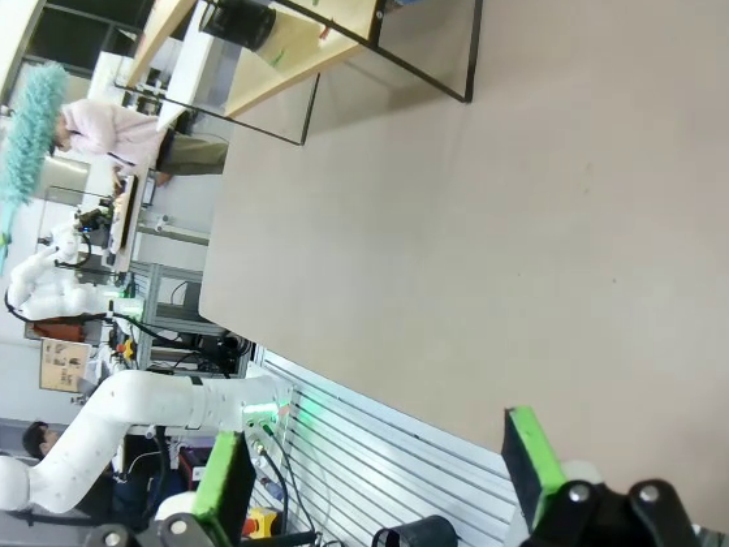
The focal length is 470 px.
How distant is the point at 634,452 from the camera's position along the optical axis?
12.65 inches

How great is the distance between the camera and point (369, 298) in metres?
0.624

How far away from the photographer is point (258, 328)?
87.0cm

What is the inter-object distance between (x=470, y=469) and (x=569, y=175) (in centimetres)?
42.1

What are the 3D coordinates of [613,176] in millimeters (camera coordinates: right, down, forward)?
(225, -89, 376)

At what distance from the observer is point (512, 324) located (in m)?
0.444

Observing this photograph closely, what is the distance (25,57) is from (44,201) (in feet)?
5.728

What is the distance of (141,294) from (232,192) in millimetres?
1584

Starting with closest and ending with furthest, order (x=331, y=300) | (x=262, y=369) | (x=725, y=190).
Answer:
(x=725, y=190), (x=331, y=300), (x=262, y=369)

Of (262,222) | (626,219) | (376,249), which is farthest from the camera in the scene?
(262,222)

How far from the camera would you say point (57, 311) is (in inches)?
77.07

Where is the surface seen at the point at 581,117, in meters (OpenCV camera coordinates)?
(0.212, -0.153, 0.408)

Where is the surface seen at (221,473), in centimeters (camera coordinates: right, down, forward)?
(-3.8, 5.3, 11.3)

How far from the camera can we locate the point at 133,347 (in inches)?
85.60

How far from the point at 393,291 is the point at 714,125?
1.353ft

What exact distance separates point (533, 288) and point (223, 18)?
23.24 inches

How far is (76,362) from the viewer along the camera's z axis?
2805 millimetres

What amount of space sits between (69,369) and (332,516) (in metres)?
2.785

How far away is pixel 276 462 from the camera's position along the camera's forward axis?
98.5cm

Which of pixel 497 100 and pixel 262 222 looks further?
pixel 262 222

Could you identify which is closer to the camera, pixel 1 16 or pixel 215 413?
pixel 215 413

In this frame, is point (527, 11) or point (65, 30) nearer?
point (527, 11)

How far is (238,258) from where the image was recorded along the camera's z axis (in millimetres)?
991
